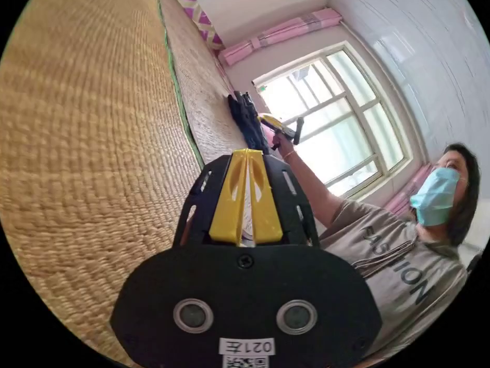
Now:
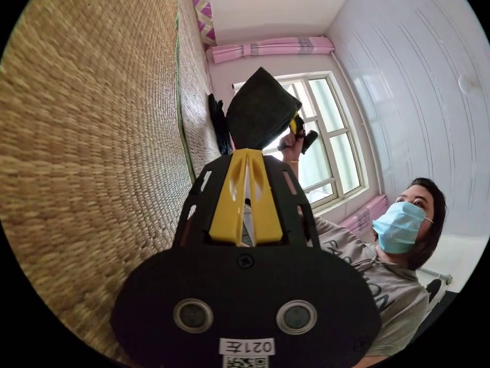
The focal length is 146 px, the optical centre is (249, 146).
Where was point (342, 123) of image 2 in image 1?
[373, 94]
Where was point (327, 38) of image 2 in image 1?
[331, 9]
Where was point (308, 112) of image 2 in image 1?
[335, 89]
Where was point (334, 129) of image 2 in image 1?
[366, 102]
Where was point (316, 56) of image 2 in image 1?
[327, 29]
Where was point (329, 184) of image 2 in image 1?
[372, 162]
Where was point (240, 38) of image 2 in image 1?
[246, 34]
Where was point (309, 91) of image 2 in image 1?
[330, 67]
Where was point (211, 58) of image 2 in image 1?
[224, 62]
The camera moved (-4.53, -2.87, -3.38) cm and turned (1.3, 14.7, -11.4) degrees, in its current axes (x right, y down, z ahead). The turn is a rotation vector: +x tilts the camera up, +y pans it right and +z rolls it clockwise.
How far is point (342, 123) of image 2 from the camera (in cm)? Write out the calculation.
Same point in image 1: (373, 94)
Lens distortion: too large to triangulate
Estimated depth ≈ 199.8 cm
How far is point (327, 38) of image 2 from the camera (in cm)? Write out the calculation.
Same point in image 1: (331, 9)
Lens distortion: too large to triangulate
Estimated depth ≈ 184.5 cm
